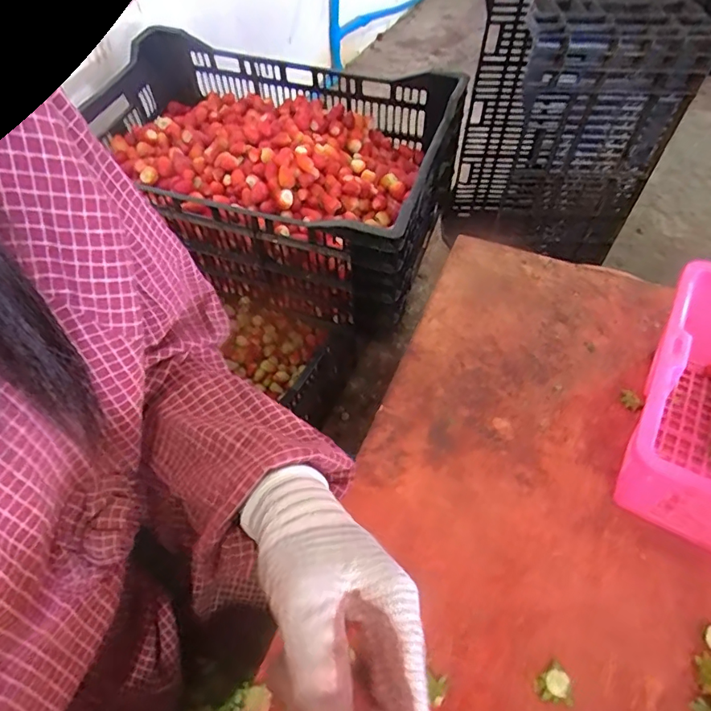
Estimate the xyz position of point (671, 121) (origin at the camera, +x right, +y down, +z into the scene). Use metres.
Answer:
(0.438, -0.323, 0.691)

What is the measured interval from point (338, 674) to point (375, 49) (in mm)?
2419

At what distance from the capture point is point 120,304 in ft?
0.83

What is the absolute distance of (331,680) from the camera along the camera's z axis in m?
0.19

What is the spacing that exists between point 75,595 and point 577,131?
788 mm

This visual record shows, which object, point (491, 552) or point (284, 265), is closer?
point (491, 552)

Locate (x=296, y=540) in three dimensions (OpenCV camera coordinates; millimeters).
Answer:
(-27, 85, 230)

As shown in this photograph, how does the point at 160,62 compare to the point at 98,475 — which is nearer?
the point at 98,475

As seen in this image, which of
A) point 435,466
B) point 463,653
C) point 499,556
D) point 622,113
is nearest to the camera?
point 463,653

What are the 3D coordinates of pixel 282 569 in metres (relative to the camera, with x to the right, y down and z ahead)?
(-0.032, 0.094, 0.221)

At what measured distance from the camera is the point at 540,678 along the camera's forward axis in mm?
310

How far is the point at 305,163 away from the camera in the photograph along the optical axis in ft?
2.40

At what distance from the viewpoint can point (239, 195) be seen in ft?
2.41

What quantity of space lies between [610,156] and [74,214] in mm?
770

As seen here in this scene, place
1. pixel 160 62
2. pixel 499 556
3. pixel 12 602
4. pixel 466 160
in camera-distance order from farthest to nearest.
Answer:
pixel 466 160 > pixel 160 62 > pixel 499 556 > pixel 12 602

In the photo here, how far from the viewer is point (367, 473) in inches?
15.49

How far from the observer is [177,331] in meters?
0.36

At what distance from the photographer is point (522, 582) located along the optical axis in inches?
13.44

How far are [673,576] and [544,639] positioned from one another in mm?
105

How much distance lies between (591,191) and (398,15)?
1903 mm

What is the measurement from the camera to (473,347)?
0.47 m

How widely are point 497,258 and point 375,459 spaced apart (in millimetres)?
277

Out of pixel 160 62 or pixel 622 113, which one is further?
pixel 160 62
